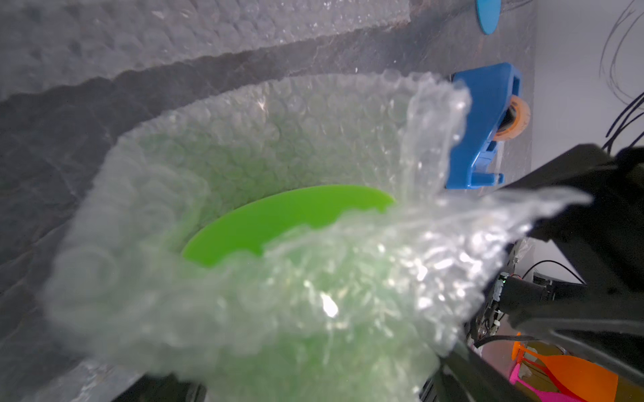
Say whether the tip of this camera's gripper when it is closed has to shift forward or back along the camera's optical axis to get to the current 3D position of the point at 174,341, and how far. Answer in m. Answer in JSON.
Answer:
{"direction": "back", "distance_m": 0.026}

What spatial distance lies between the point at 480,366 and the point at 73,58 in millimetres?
159

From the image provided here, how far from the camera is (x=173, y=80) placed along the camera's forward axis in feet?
0.30

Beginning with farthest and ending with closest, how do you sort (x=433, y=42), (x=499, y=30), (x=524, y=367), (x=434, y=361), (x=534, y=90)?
(x=524, y=367)
(x=534, y=90)
(x=499, y=30)
(x=433, y=42)
(x=434, y=361)

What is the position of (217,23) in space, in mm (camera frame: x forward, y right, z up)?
(98, -44, 73)

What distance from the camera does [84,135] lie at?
81 millimetres

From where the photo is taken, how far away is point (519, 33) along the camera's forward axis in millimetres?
355

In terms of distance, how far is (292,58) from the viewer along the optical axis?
0.401ft

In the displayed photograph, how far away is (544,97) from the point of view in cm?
46.1

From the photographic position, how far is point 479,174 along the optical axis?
0.815 feet

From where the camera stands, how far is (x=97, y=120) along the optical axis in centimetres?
8.2

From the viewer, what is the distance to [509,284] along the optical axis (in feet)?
1.31

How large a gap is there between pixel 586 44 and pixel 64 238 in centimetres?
70.3

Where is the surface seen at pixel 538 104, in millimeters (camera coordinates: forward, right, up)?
(471, 458, 193)

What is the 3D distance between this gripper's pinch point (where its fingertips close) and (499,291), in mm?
448

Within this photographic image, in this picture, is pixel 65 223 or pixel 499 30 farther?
pixel 499 30

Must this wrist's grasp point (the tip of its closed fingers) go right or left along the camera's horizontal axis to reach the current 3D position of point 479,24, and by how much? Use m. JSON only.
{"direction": "right", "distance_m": 0.188}

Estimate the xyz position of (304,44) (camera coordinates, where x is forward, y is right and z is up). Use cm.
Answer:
(12.6, -0.9, 8.3)

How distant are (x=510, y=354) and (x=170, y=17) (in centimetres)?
88.8

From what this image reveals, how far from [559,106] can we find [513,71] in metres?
0.39

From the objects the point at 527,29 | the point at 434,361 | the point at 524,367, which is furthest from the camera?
the point at 524,367

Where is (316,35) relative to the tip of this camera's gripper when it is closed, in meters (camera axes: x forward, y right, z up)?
(0.034, -0.002, 0.140)

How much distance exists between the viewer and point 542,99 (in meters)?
0.46

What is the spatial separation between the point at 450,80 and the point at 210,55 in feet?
0.79

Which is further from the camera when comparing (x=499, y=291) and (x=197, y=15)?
(x=499, y=291)

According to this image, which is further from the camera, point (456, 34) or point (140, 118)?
point (456, 34)

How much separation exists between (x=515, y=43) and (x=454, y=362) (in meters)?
0.47
